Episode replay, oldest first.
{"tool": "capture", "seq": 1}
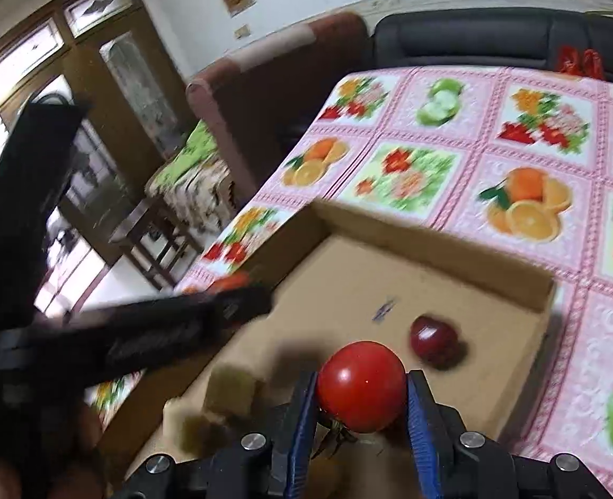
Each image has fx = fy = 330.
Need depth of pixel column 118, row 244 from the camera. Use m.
1.664 m
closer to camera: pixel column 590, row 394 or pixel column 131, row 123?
pixel column 590, row 394
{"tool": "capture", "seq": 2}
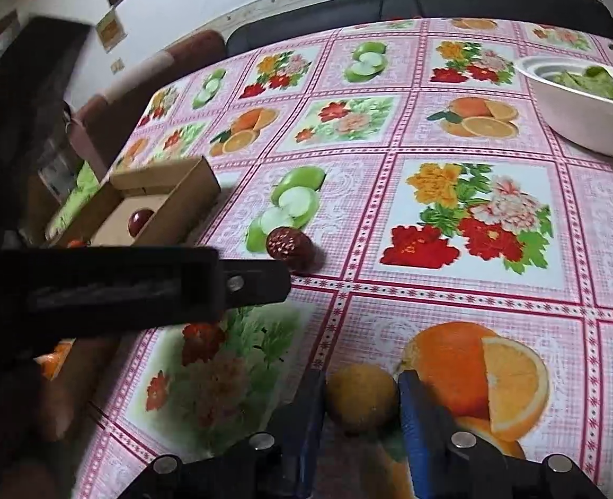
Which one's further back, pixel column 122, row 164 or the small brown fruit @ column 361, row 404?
pixel column 122, row 164
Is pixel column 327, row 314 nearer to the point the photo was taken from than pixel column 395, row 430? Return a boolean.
false
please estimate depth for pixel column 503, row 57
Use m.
0.278 m
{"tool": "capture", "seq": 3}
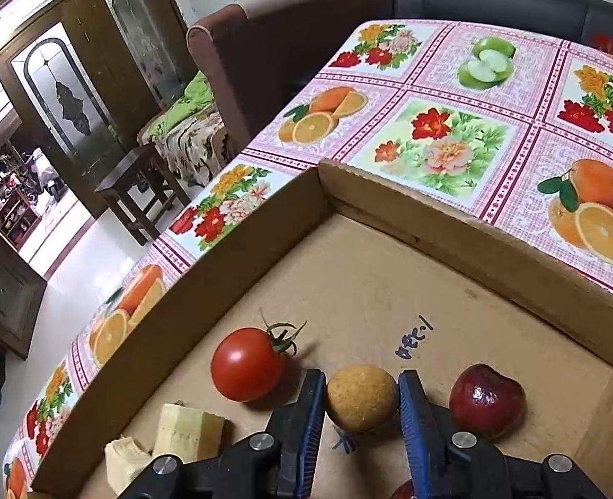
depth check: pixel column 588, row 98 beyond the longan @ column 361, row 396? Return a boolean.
true
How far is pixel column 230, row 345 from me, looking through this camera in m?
0.136 m
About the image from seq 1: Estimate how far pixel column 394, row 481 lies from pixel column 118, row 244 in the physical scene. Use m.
1.913 m
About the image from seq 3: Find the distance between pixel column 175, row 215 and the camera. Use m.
1.834 m
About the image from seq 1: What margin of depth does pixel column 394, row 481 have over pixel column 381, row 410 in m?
0.034 m
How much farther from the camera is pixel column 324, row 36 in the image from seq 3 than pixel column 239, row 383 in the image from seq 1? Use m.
0.966 m
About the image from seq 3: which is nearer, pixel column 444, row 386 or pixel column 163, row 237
pixel column 444, row 386
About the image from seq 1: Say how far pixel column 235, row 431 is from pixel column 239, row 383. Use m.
0.035 m
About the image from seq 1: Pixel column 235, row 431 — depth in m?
0.187 m
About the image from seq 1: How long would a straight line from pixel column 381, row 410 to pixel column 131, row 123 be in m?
3.180 m
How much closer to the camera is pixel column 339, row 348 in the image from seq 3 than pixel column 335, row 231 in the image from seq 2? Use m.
0.045 m
